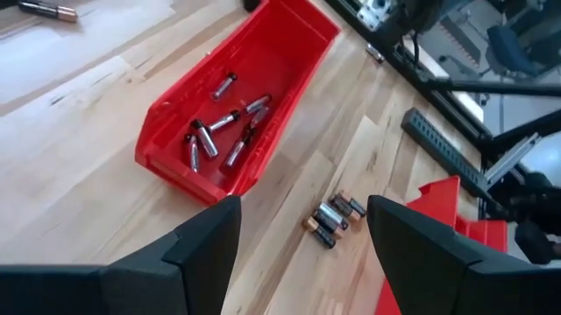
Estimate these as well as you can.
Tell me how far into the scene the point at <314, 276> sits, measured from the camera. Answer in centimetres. 34.0 cm.
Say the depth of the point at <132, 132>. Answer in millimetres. 304 mm.
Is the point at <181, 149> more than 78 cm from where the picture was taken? No.
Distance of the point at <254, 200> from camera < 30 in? Yes.
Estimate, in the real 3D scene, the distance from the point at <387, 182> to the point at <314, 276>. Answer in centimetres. 21.7 cm.
